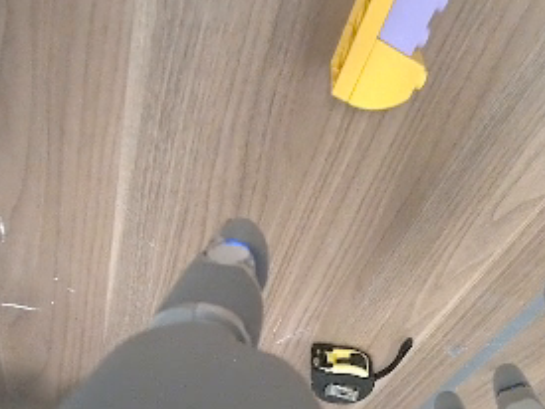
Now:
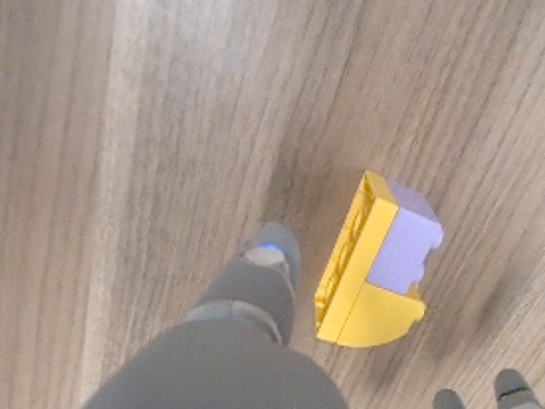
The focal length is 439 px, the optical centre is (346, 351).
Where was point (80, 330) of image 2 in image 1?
[122, 78]
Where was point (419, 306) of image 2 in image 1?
[421, 72]
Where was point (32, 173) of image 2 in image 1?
out of view
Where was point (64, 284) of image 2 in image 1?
[109, 26]
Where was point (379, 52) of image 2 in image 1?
out of view
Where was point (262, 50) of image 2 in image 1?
out of view
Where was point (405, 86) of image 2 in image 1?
out of view
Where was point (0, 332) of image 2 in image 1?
[53, 72]
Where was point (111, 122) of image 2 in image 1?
out of view
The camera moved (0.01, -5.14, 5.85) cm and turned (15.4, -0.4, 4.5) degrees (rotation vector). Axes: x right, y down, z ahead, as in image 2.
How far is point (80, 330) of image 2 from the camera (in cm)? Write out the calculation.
Same point in image 1: (122, 78)
Lens distortion: small, but non-square pixels can throw off triangulation
Estimated depth ≈ 22.1 cm
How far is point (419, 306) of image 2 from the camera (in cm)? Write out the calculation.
Same point in image 1: (421, 72)
Lens distortion: small, but non-square pixels can throw off triangulation
Estimated depth ≈ 19.4 cm
